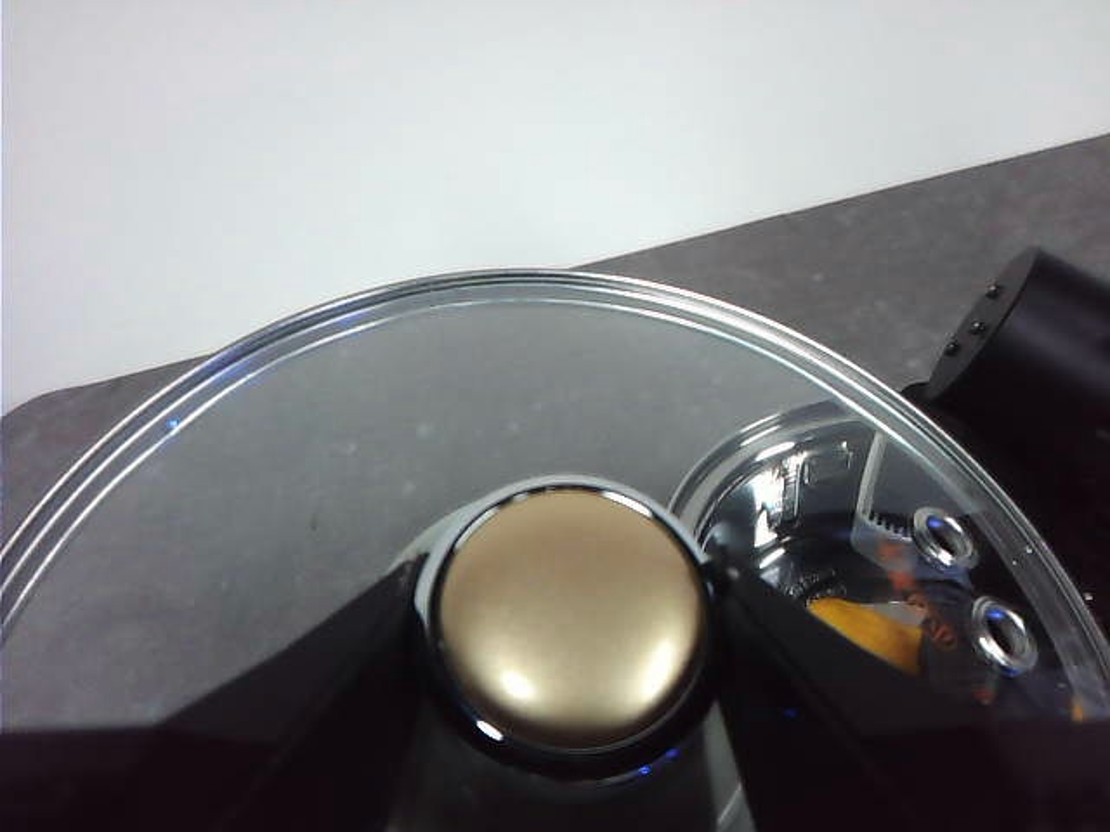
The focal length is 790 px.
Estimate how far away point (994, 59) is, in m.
0.833
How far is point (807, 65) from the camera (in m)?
0.793
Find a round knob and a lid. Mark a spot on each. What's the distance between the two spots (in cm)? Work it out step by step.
Round knob: at (568, 605), depth ~ 10.4 cm
Lid: at (261, 501), depth ~ 17.0 cm
Difference across the image ~ 6.6 cm
Depth difference = 17.0 - 10.4 = 6.6 cm
Straight-line distance = sqrt(difference across the image**2 + depth difference**2) = sqrt(6.6**2 + 6.6**2) = 9.3 cm
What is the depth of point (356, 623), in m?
0.103
